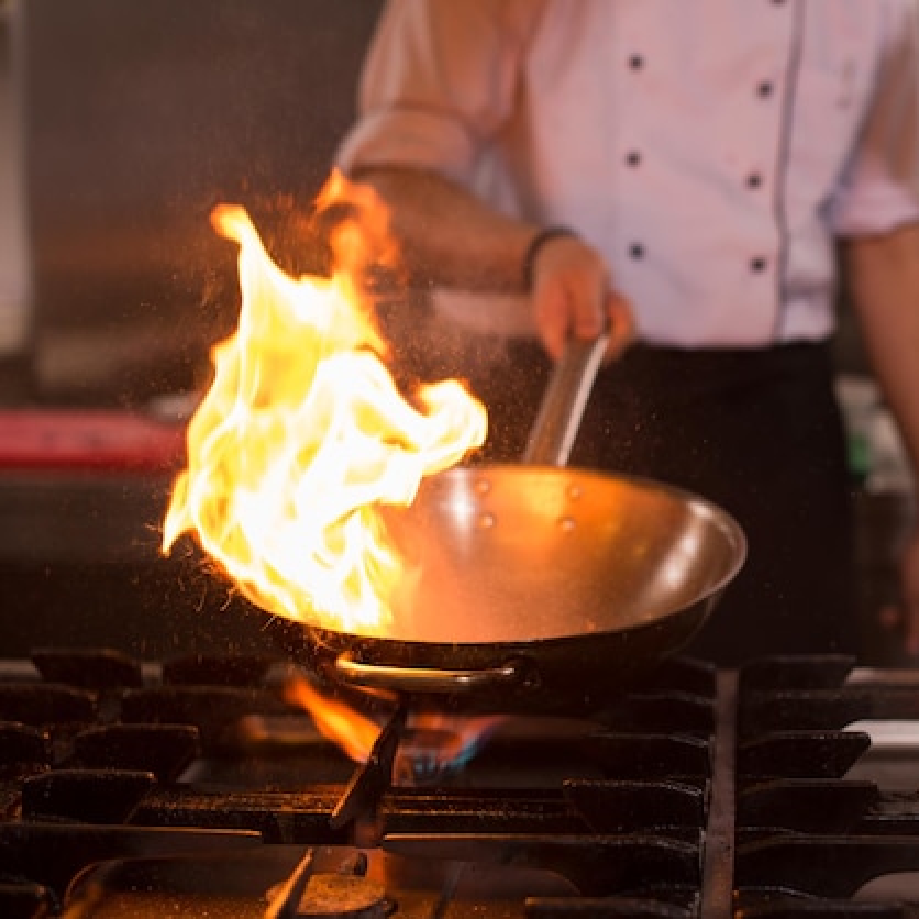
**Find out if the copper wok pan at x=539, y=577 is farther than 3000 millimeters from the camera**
no

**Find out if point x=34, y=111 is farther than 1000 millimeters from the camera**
yes

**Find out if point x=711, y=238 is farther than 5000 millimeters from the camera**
no

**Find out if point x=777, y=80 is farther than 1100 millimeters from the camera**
yes

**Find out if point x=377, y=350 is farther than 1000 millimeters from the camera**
yes

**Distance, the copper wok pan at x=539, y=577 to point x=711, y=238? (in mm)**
about 444 millimeters

